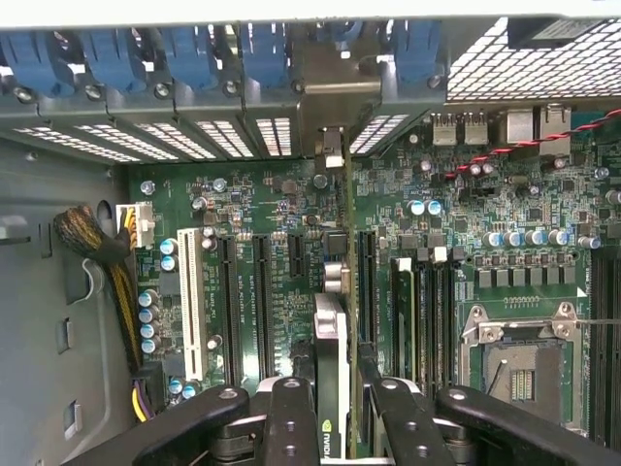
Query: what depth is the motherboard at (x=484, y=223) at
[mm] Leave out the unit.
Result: 229
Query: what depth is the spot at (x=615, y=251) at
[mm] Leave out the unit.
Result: 220
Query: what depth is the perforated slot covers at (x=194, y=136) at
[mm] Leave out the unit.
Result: 151
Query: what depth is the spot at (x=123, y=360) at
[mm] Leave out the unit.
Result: 218
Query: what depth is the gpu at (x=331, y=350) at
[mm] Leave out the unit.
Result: 134
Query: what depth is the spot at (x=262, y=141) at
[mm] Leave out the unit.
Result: 168
